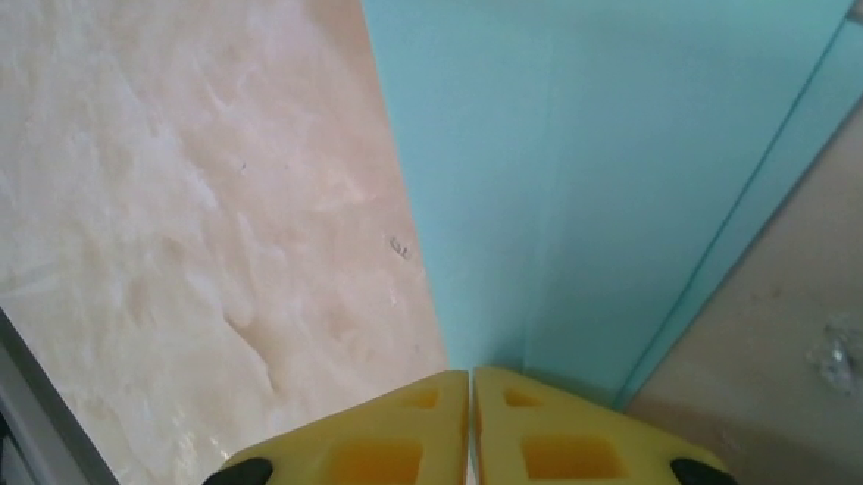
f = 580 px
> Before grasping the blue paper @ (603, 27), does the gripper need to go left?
no
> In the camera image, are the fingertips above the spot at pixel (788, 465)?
Yes.
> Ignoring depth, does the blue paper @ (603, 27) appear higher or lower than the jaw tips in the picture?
In the picture, the blue paper @ (603, 27) appears higher than the jaw tips.
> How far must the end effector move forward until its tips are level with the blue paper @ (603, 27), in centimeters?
Only counting the approach direction, the blue paper @ (603, 27) is forward of the fingertip plane by 1.3cm.
